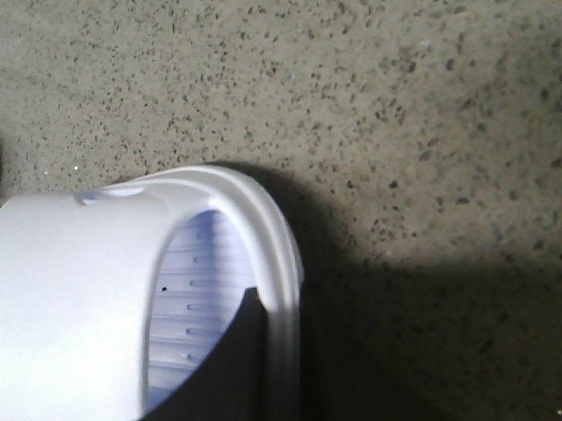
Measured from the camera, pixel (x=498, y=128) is 11.0 centimetres away.
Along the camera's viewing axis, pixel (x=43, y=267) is 13.9 centimetres out.
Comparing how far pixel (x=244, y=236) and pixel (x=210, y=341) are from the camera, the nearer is pixel (x=244, y=236).
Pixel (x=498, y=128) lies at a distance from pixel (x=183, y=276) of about 11.2 centimetres.
